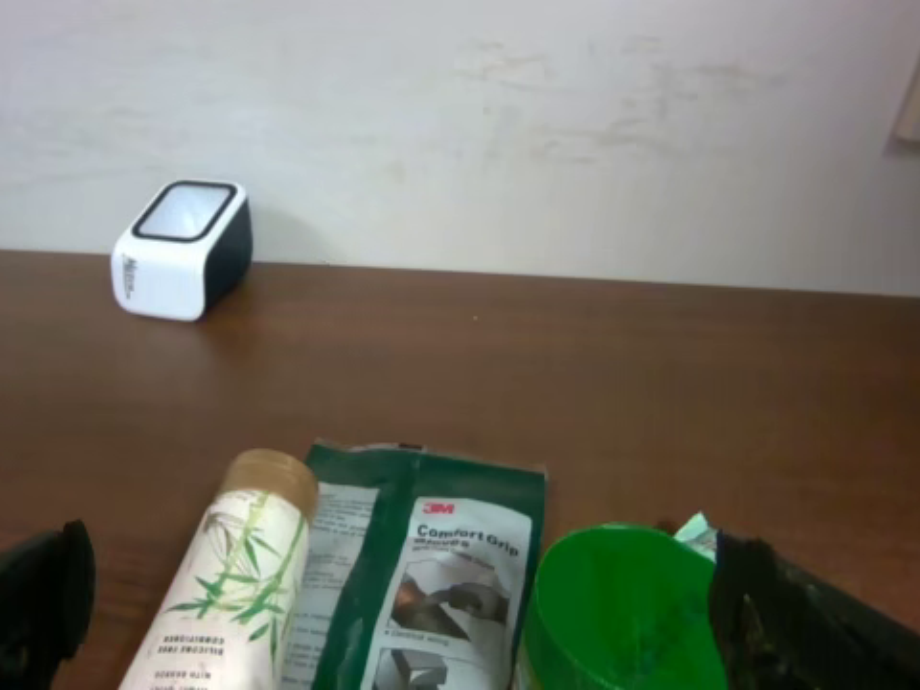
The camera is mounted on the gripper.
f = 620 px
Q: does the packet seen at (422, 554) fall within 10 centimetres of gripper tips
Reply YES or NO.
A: NO
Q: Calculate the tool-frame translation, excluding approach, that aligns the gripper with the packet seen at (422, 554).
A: 1.6 centimetres to the right and 14.0 centimetres down
